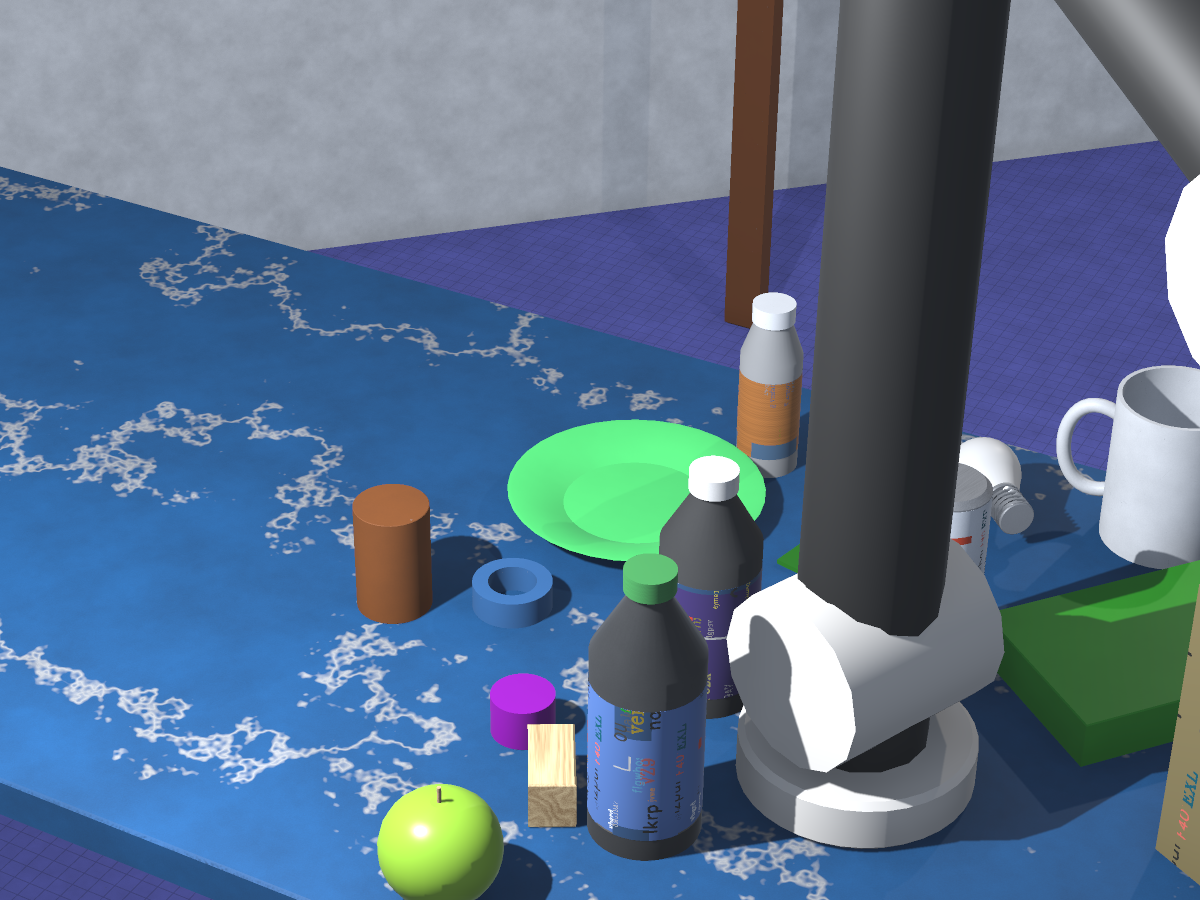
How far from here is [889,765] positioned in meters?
1.487

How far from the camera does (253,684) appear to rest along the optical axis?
160.7cm

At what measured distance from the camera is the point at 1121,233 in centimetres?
406.0

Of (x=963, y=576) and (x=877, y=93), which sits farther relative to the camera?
(x=963, y=576)

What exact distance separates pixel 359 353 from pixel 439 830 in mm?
626

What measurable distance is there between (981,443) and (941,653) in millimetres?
337

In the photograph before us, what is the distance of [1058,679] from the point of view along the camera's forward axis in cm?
156.7

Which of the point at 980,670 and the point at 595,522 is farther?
the point at 595,522

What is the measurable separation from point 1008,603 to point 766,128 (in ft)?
6.551

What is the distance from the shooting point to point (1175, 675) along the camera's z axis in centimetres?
157.2

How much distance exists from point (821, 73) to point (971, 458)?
95.01 inches

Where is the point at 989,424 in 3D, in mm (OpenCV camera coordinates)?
(540, -35, 3573)

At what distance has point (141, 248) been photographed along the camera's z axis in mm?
2091

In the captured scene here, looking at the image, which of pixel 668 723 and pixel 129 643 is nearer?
pixel 668 723

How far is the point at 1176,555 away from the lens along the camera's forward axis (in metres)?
1.717

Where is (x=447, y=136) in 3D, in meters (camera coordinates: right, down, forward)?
(-0.234, -0.481, 3.950)

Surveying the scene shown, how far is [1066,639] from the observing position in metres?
1.601
